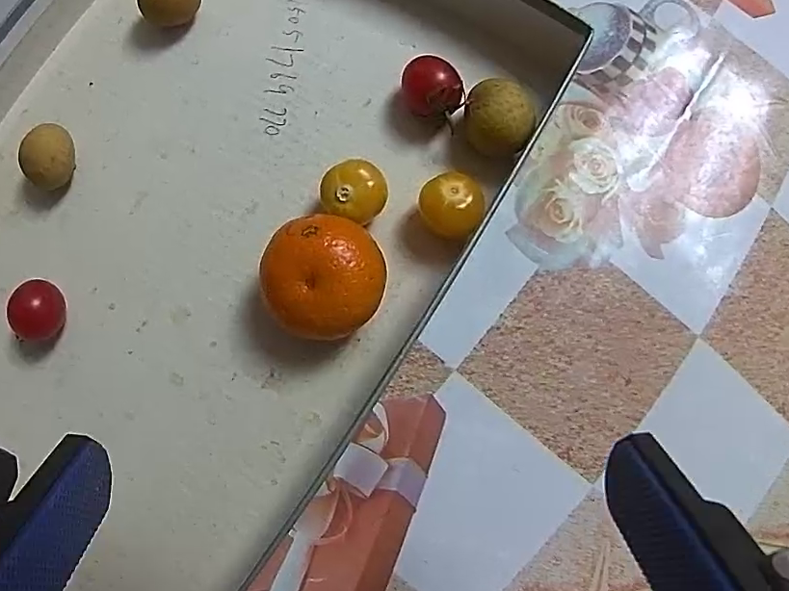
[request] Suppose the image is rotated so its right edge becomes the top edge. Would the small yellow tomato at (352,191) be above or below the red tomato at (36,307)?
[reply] above
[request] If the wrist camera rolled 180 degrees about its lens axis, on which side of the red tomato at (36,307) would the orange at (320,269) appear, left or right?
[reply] left
